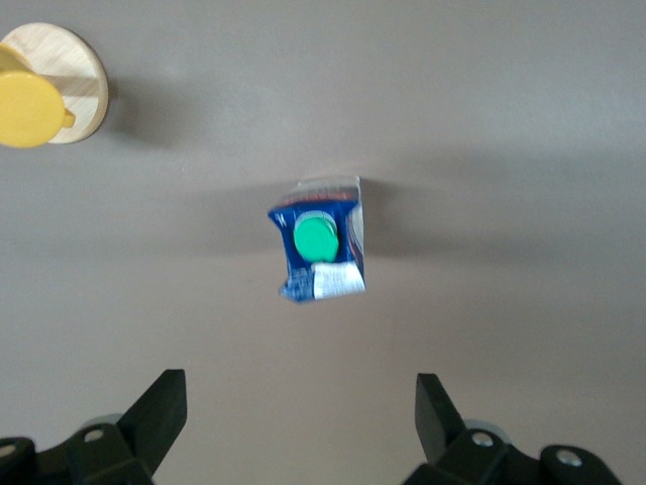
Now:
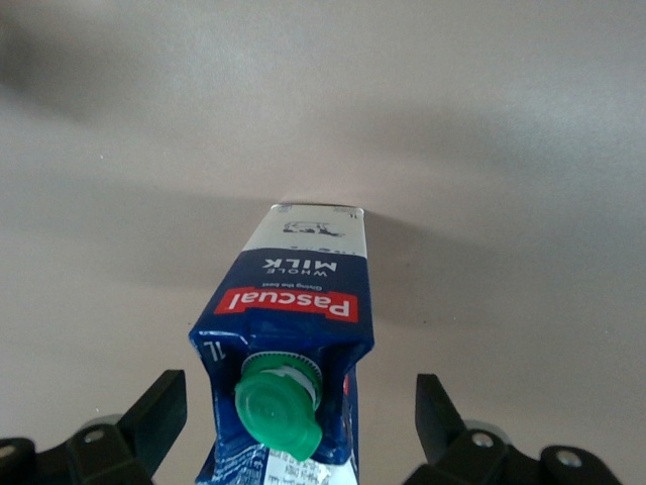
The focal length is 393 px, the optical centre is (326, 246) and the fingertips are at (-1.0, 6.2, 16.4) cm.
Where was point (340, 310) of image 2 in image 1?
[340, 198]
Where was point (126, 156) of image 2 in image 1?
[198, 167]
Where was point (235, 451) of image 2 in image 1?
[297, 272]
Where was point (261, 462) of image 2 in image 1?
[311, 279]
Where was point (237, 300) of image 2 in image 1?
[287, 202]
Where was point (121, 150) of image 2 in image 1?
[195, 163]
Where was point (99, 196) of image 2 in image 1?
[181, 197]
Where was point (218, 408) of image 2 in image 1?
[286, 249]
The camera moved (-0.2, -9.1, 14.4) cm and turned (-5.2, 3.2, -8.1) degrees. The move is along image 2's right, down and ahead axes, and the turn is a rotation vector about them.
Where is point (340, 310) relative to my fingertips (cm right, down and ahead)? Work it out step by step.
Match in image 1: (340, 198)
Lens distortion: small
Corrected for the turn = (340, 198) rotated by (5.2, -3.2, 8.1) degrees = (327, 162)
Disparity in y = 162 - 310 = -148 px
Pixels from centre = 162 - 246 = -84 px
Depth = (focal length * move down - pixels from centre * move ahead) / disparity = (393 * (-9.1) - (-84) * 14.4) / (-148) = (-3576.3 - (-1209.6)) / (-148) = -2366.7 / (-148) = 16.0 cm
Right of the camera = (x - centre x) * depth / focal length = (340 - 326) * 16.0 / 393 = 0.6 cm
Down from the camera = (y - centre y) * depth / focal length = (310 - 246) * 16.0 / 393 = 2.6 cm
Offset = (right, down, depth) - fingertips = (0.6, 2.6, 16.0) - (-1.0, 6.2, 16.4) = (1.6, -3.6, -0.4) cm
Between the fingers? no
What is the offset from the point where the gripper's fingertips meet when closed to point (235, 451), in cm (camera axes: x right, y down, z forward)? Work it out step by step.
Match in image 1: (297, 272)
Lens distortion: small
Corrected for the turn = (297, 272) rotated by (5.2, -3.2, 8.1) degrees = (274, 231)
Disparity in y = 231 - 451 = -220 px
Pixels from centre = 231 - 246 = -15 px
Depth = (focal length * move down - pixels from centre * move ahead) / disparity = (393 * (-9.1) - (-15) * 14.4) / (-220) = (-3576.3 - (-216)) / (-220) = -3360.3 / (-220) = 15.3 cm
Right of the camera = (x - centre x) * depth / focal length = (235 - 326) * 15.3 / 393 = -3.5 cm
Down from the camera = (y - centre y) * depth / focal length = (451 - 246) * 15.3 / 393 = 8.0 cm
Offset = (right, down, depth) - fingertips = (-3.5, 8.0, 15.3) - (-1.0, 6.2, 16.4) = (-2.5, 1.8, -1.1) cm
Between the fingers? maybe
